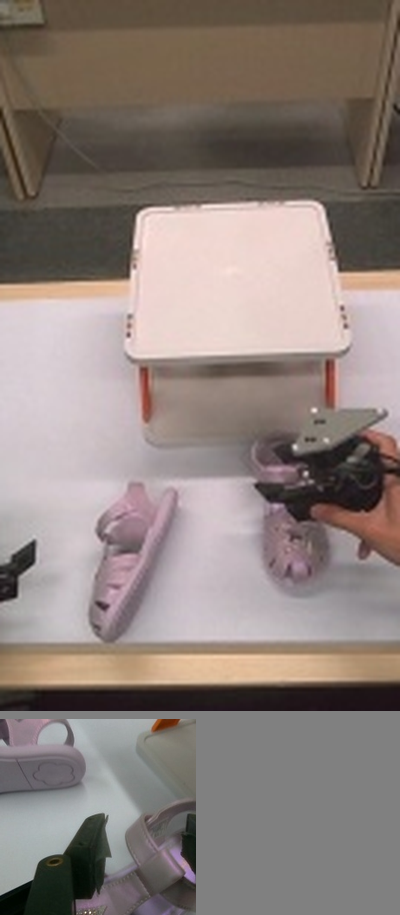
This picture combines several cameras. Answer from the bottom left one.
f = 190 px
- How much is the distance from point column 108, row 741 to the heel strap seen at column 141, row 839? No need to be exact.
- It's about 0.19 m.
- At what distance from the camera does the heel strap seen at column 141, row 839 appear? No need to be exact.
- I'd say 0.10 m.
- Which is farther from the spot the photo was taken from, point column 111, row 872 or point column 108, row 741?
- The farther one is point column 108, row 741.
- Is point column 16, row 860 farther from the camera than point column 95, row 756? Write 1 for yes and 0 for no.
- 0
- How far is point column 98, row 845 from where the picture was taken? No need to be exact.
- 0.08 m, roughly.
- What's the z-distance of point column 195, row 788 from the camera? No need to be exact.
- 0.19 m.
